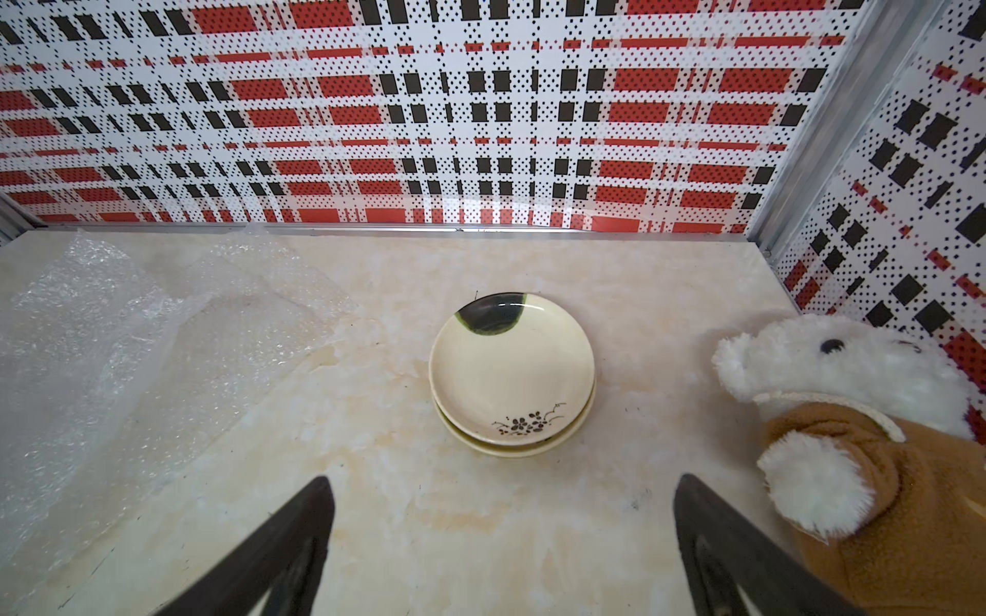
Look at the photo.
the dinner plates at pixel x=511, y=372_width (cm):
15.4
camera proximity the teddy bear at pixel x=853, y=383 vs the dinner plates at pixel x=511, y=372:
teddy bear
